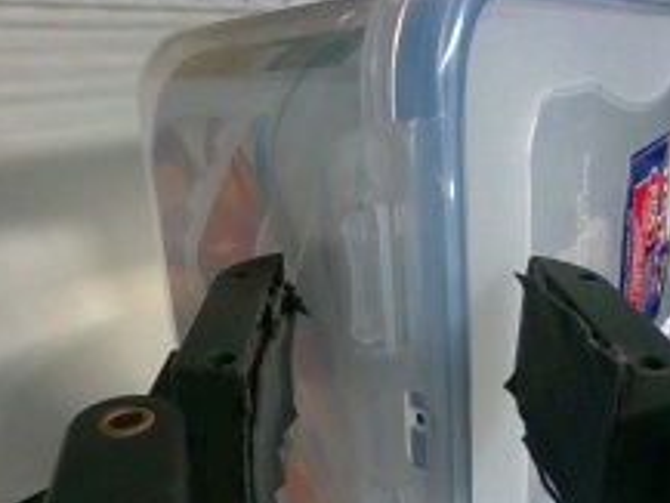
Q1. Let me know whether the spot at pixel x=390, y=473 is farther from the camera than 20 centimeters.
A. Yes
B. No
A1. B

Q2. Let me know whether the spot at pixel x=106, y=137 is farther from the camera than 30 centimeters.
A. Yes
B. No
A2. B

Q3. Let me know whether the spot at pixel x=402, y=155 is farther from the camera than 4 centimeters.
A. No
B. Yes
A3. B

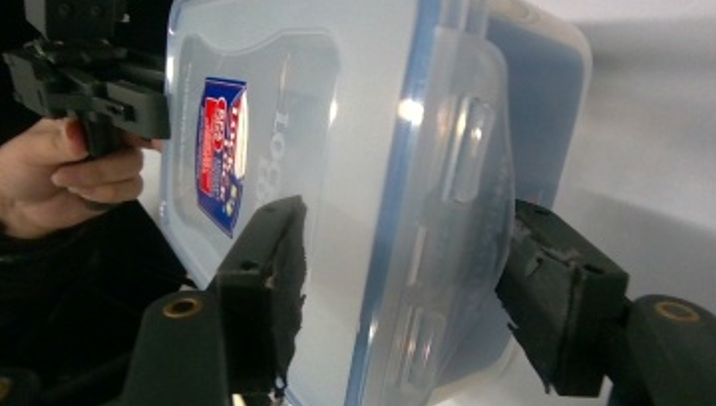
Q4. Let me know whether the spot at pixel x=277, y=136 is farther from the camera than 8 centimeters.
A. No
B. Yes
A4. B

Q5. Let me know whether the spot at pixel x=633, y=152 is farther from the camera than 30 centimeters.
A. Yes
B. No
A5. B

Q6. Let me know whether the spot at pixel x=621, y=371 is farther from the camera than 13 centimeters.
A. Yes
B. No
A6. B

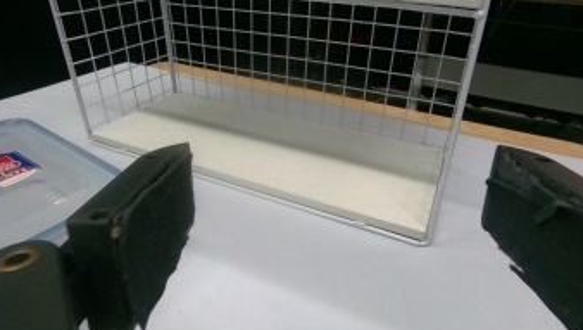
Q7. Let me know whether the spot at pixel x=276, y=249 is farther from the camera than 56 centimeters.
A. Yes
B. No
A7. B

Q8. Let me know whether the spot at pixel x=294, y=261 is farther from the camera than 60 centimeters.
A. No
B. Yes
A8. A

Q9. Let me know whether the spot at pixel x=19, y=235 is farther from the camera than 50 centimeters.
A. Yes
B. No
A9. B

